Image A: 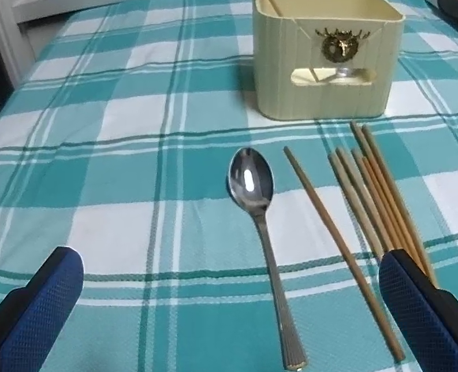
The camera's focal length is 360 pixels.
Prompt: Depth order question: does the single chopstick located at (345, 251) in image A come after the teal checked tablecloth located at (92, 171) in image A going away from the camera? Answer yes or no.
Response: No.

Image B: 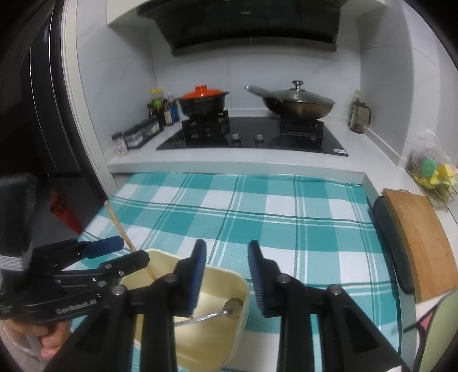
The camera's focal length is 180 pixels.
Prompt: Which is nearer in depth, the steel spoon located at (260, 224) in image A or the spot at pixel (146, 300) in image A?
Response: The spot at pixel (146, 300) in image A.

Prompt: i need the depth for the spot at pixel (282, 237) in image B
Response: 35.5 centimetres.

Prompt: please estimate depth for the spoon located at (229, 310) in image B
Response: 24.0 centimetres.

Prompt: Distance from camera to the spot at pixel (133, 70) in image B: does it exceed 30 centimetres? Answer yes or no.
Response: Yes.

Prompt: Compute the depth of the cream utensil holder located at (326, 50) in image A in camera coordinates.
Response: 32.4 centimetres.

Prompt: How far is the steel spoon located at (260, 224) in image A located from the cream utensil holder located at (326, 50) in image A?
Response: 18.1 centimetres.

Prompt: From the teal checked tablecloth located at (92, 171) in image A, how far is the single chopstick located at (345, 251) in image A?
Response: 25.3 centimetres.

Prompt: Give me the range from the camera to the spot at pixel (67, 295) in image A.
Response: 10.1 centimetres.

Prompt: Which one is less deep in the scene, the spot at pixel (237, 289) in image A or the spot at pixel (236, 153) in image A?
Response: The spot at pixel (237, 289) in image A.

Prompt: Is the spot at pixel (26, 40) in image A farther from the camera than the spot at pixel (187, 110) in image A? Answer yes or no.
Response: Yes.

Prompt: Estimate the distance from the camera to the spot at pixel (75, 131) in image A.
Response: 39.5 centimetres.

